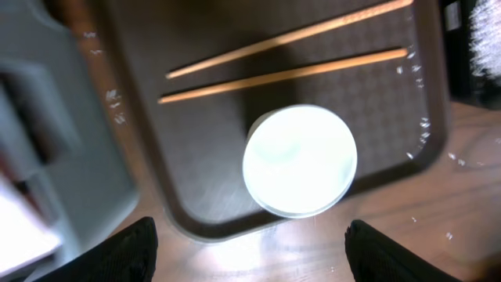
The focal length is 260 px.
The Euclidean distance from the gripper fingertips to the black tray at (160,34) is 195 millimeters.
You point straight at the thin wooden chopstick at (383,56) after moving 129 millimeters right and 38 millimeters up.
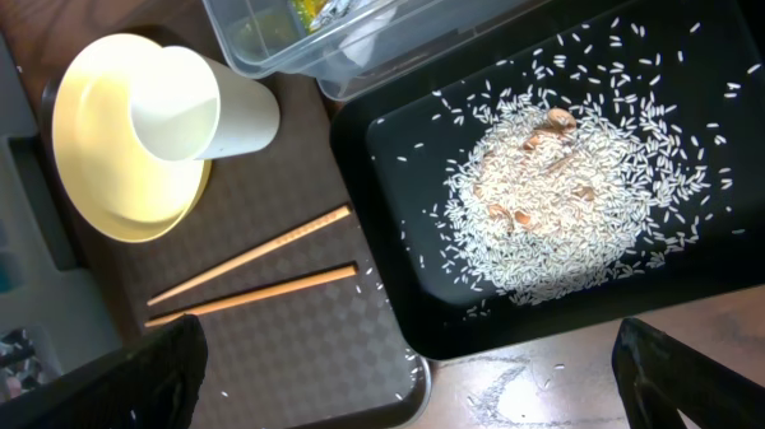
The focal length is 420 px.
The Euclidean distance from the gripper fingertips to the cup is 266 millimeters.
